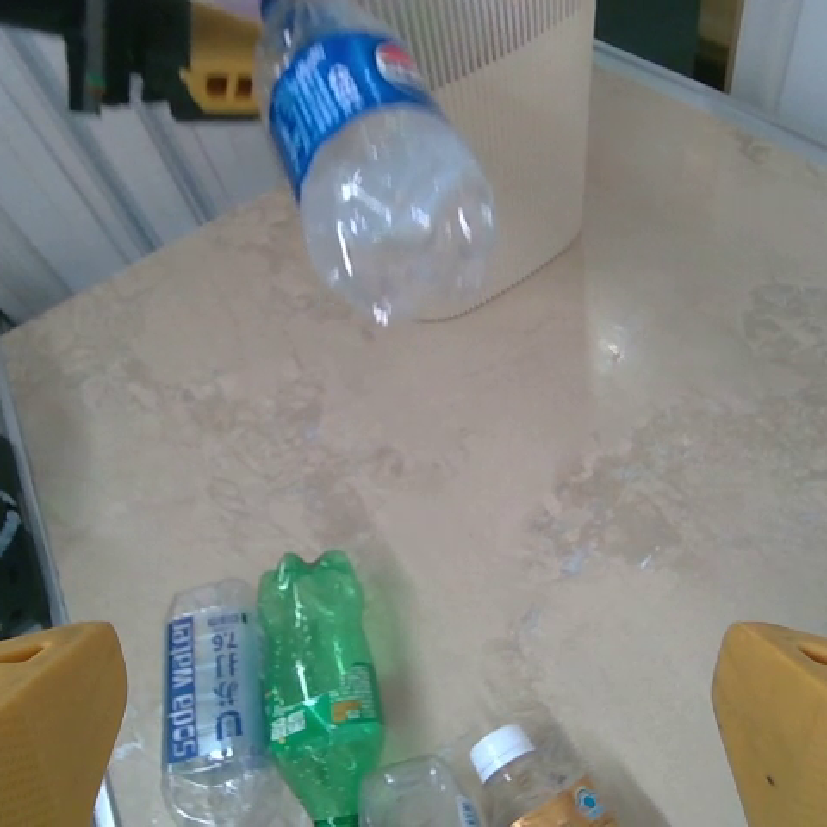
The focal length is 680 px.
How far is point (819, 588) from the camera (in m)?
0.380
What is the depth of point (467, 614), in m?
0.415
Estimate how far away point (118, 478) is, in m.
0.544
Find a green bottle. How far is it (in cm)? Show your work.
Pixel: (319, 672)
Endpoints: (265, 698), (375, 683)
Apparent span = sqrt((375 - 265)^2 + (698 - 683)^2) = 111 px
Physical span: about 5.8 cm
Distance = focal length * physical span / apparent span = 680 * 5.8 / 111 = 35.5 cm
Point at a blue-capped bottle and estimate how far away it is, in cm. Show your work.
Pixel: (391, 190)
Endpoints: (288, 178), (450, 125)
Apparent span = sqrt((450 - 288)^2 + (178 - 125)^2) = 170 px
Physical span: about 5.6 cm
Distance = focal length * physical span / apparent span = 680 * 5.6 / 170 = 22.4 cm
